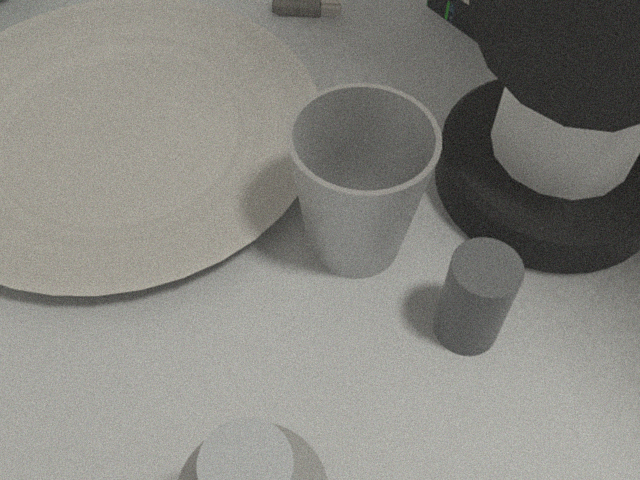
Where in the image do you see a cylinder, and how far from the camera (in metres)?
(477,295), 0.319 metres

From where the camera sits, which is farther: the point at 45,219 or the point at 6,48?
the point at 6,48

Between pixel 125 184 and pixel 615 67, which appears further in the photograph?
pixel 125 184

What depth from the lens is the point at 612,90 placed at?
29.5 centimetres

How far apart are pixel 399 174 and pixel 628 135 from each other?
0.382ft

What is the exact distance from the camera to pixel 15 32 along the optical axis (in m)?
0.49

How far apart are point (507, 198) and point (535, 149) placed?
0.03 m

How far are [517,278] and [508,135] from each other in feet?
0.31

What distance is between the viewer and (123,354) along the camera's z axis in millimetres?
363

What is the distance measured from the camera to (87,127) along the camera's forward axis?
453 mm

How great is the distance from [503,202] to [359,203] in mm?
101

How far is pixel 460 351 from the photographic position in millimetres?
362

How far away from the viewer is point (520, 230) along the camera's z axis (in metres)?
0.37

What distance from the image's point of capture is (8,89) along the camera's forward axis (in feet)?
1.53

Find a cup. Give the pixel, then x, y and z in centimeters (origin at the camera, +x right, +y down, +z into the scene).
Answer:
(360, 157), at (2.3, -4.6, 39.1)

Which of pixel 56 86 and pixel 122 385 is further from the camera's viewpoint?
pixel 56 86

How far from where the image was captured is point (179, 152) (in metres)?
0.44

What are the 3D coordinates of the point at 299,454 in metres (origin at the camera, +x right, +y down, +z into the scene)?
(-0.007, 0.074, 0.242)

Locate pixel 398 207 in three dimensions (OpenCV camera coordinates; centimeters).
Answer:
(3.7, -1.5, 33.2)
